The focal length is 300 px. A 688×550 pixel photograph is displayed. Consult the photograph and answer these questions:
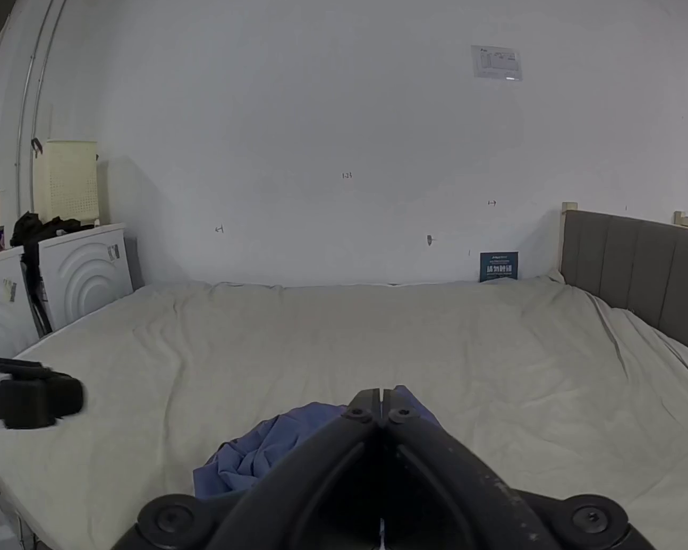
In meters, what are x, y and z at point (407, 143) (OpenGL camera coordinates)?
(0.249, 0.539, -1.132)

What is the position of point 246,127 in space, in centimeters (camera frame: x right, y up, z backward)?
(-46.4, 66.1, -123.3)

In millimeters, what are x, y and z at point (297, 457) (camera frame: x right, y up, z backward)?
(-13, -47, -69)

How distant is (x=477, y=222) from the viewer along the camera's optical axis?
3.798 ft

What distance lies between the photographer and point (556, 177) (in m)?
1.036

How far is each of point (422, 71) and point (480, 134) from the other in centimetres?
36.6

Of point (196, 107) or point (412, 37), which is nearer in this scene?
point (412, 37)

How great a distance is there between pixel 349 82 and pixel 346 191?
478mm

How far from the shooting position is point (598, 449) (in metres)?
0.288

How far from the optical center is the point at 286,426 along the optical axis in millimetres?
455

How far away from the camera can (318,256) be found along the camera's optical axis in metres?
1.318

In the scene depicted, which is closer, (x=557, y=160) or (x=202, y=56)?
(x=557, y=160)

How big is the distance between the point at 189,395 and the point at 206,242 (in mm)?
1023

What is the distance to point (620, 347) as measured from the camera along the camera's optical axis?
18.52 inches

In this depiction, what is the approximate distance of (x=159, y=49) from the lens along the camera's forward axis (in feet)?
3.926

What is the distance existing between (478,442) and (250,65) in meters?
1.586

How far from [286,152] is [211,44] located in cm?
77.0

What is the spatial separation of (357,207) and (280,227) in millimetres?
356

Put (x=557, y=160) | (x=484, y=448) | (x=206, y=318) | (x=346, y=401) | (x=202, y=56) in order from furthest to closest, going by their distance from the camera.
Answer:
1. (x=202, y=56)
2. (x=557, y=160)
3. (x=206, y=318)
4. (x=346, y=401)
5. (x=484, y=448)

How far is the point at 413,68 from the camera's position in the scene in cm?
104.1

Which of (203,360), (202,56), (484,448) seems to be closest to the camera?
(484,448)

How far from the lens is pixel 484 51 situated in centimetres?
95.6

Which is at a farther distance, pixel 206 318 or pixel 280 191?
pixel 280 191
